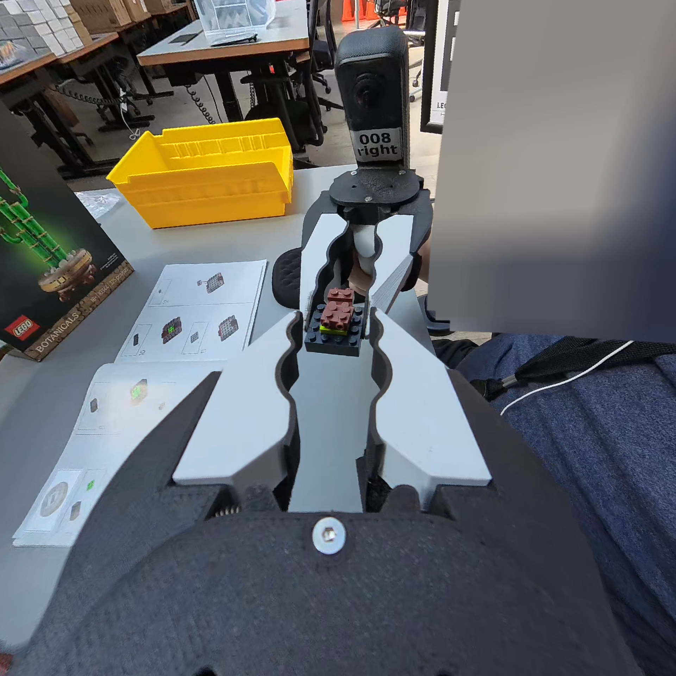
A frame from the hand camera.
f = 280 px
- Tell me if point (173, 278) is beyond 90 cm from the camera. Answer yes or no.
- no
- Tell me if point (483, 437) is beyond 4 cm from the camera. Answer yes or no.
- yes
- Tell me if point (258, 121) is beyond 140 cm from the camera. Answer yes or no.
- no
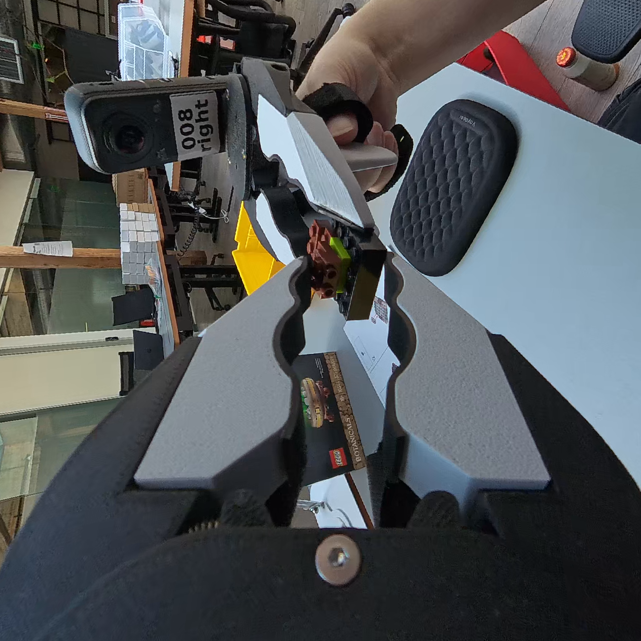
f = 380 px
- Tell me if point (227, 206) is beyond 240 cm from the camera. Answer yes or no.
- yes
- Tell me if point (339, 504) is beyond 30 cm from the camera. Answer yes or no.
- yes
- Tell me if point (580, 284) is beyond 66 cm from the camera. Answer yes or no.
- no
